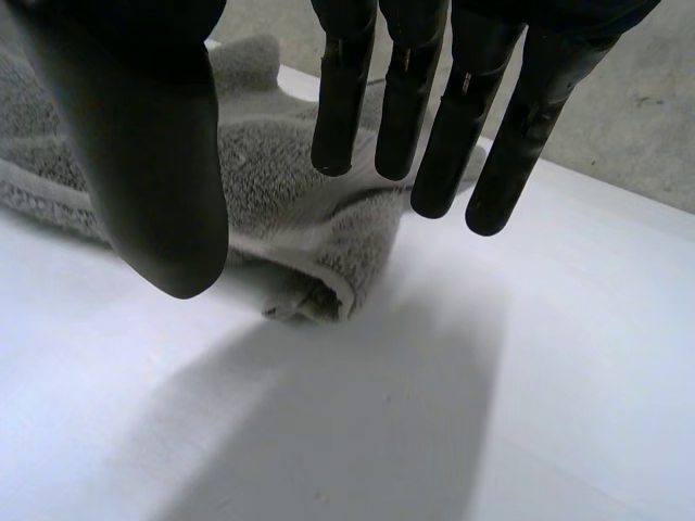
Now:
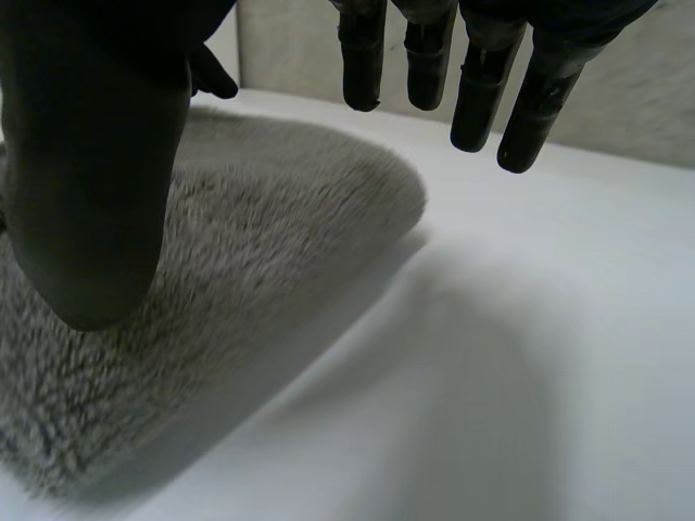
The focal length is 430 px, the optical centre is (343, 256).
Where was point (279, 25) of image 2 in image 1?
out of view
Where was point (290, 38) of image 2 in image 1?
out of view
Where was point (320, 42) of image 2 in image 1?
out of view
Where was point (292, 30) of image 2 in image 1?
out of view
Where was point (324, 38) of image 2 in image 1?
out of view
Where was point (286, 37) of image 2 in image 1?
out of view
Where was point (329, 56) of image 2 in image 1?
out of view
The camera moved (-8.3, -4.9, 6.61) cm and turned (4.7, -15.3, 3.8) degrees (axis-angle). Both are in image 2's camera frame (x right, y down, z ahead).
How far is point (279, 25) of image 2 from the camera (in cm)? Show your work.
Same point in image 1: out of view, so can't triangulate
Estimated depth ≈ 80.4 cm
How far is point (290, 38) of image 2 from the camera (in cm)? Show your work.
Same point in image 1: out of view, so can't triangulate
Estimated depth ≈ 80.1 cm
